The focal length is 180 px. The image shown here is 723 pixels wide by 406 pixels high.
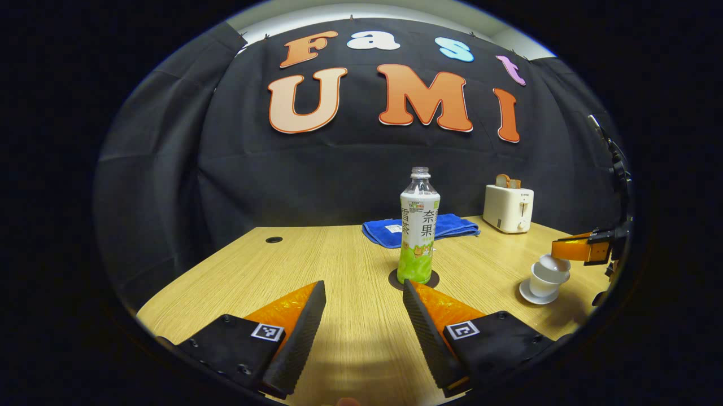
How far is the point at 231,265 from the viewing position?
1.051 ft

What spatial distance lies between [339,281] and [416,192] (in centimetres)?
22.4

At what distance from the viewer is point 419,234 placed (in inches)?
10.00

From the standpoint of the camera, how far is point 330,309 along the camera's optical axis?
0.228 metres

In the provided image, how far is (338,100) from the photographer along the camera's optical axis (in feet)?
1.665

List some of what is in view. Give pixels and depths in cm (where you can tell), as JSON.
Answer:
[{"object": "cup", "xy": [543, 280]}, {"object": "bottle", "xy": [418, 234], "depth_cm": 25.4}, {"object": "table", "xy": [316, 265], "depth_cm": 36.3}, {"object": "coaster", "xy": [393, 279], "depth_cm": 30.5}]

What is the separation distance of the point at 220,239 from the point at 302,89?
29.11 inches

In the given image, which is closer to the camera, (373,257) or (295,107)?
(373,257)

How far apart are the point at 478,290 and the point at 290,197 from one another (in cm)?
60.0

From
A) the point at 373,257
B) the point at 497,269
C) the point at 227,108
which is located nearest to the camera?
the point at 497,269

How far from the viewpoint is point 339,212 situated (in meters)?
0.610

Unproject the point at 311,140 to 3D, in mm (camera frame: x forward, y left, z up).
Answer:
(539, 166, 247)

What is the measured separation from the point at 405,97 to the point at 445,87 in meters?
0.201

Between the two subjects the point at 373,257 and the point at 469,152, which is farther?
the point at 469,152

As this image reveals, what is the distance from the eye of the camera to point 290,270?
333 mm

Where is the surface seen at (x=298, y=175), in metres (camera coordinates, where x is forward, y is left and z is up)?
(0.565, 0.211, 0.118)

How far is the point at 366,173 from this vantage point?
0.577 meters

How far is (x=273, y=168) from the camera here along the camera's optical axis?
55.0 cm
